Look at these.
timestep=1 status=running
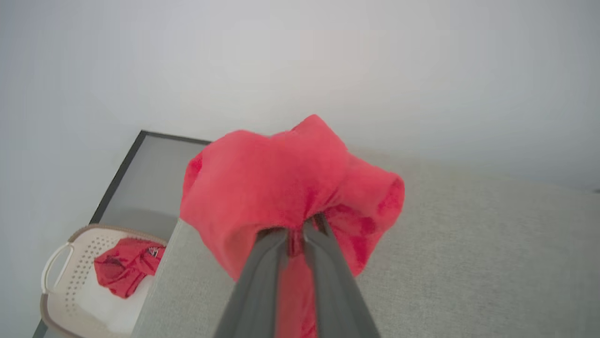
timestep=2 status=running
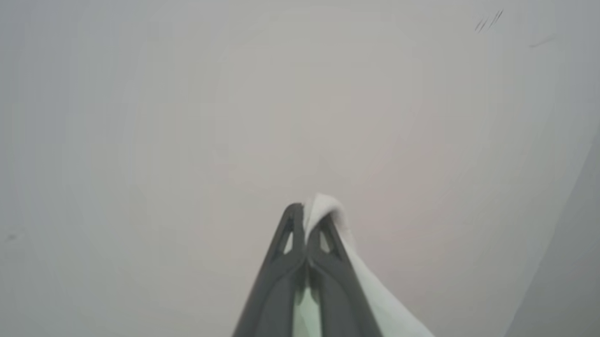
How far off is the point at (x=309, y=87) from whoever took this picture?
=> around 33.4 cm
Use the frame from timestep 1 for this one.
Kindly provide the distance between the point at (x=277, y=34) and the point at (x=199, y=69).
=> around 20.1 cm
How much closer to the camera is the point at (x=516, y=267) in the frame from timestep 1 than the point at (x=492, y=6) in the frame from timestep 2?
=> 8.0 cm
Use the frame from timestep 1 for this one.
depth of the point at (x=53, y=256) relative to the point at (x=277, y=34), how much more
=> around 13.2 cm
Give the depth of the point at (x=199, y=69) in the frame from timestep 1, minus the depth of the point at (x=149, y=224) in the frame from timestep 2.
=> 10.2 cm
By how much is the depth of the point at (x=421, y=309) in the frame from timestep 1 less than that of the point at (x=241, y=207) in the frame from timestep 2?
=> 11.9 cm
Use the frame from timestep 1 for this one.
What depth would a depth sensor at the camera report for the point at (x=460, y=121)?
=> around 42.0 cm
